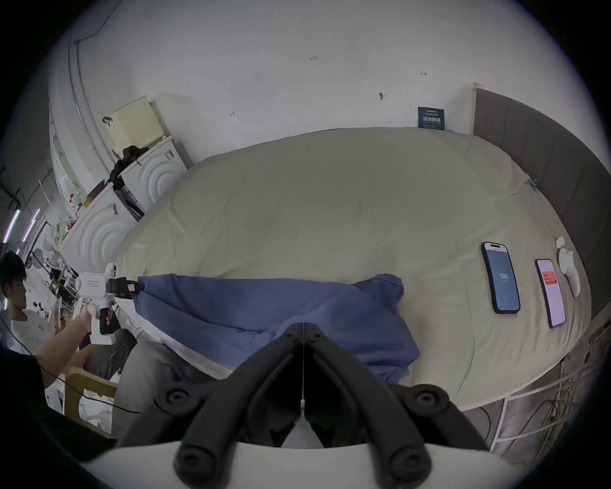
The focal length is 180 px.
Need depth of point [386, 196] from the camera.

Roughly 16.0 inches.

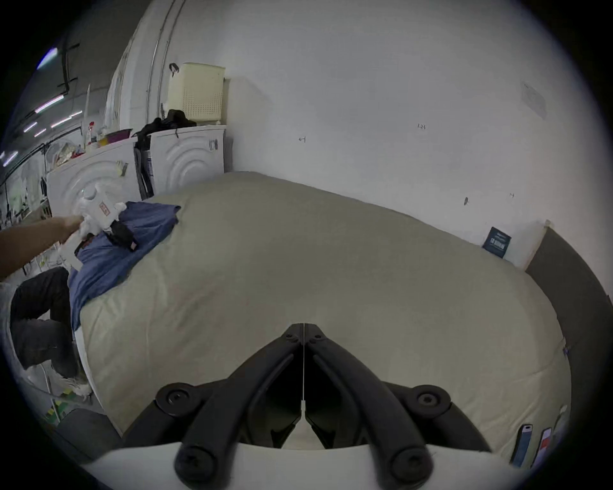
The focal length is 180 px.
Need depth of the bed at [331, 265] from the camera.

Roughly 16.7 inches.

